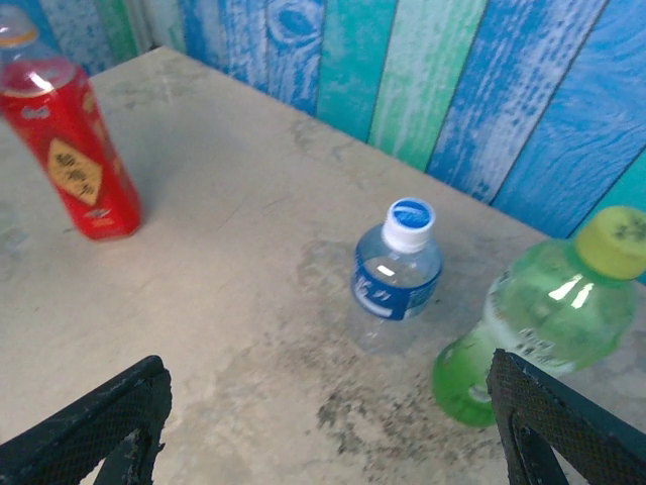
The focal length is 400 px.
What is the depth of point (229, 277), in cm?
40.2
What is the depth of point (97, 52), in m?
0.667
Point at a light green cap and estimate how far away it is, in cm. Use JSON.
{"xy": [615, 241], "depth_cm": 16.9}
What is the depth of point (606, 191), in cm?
41.3
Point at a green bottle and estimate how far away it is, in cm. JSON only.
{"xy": [525, 338], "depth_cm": 21.1}
